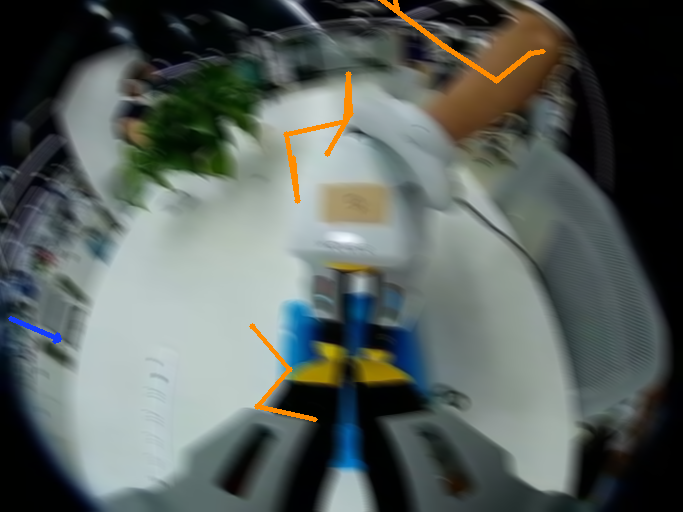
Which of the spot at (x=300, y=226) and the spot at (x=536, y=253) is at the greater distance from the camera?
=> The spot at (x=536, y=253).
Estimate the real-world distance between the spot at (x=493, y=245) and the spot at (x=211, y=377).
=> 451 mm.
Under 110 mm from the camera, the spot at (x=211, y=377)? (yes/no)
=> No.
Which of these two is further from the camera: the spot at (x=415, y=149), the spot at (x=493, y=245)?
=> The spot at (x=493, y=245).
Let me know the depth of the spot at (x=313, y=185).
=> 88 mm.
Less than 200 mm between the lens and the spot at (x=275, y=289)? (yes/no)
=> No.
